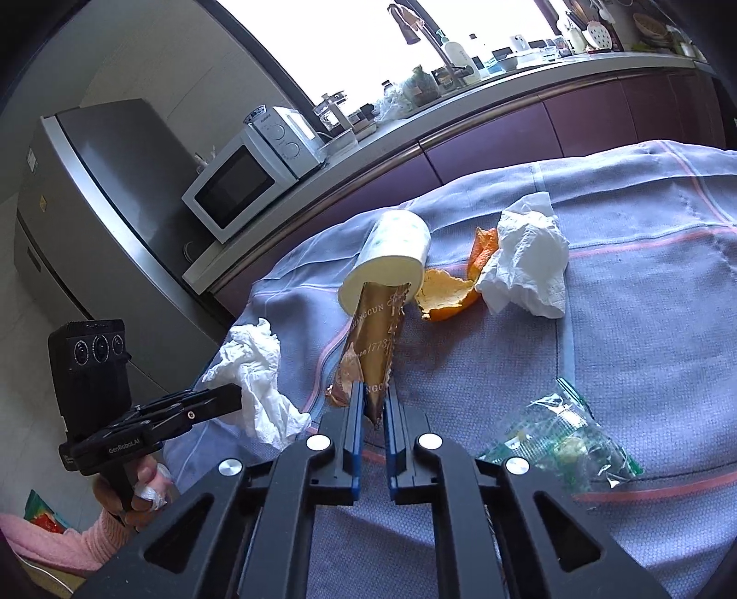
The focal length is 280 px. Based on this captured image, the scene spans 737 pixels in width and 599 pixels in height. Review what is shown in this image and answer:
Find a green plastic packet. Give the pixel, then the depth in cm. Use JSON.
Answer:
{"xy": [560, 445], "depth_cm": 7.7}

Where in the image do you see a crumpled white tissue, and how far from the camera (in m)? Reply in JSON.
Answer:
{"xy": [256, 369], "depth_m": 0.174}

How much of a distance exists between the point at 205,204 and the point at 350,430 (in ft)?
3.263

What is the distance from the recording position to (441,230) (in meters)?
0.260

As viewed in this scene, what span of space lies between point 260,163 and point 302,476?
2.800 feet

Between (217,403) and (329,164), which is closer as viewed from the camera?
(217,403)

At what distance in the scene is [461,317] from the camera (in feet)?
0.587

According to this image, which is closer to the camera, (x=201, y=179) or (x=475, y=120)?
(x=475, y=120)

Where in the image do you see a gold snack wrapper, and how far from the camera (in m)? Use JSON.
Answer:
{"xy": [376, 334], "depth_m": 0.120}

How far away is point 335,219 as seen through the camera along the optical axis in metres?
0.638

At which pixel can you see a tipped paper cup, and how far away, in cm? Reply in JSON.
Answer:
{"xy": [392, 258], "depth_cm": 17.8}

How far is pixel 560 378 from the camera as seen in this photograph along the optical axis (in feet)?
0.359

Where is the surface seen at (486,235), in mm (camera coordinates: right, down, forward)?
(85, -61, 189)

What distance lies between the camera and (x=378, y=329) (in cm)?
12.1

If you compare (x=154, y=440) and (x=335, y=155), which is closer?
(x=154, y=440)

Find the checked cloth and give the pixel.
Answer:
[645,300]

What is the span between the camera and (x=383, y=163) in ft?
1.833

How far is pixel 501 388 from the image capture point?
0.130 m

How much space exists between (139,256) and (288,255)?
0.539m

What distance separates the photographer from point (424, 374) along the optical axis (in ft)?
0.543

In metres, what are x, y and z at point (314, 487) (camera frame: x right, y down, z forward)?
(-0.015, 0.044, 0.064)

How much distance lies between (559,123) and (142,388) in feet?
5.836
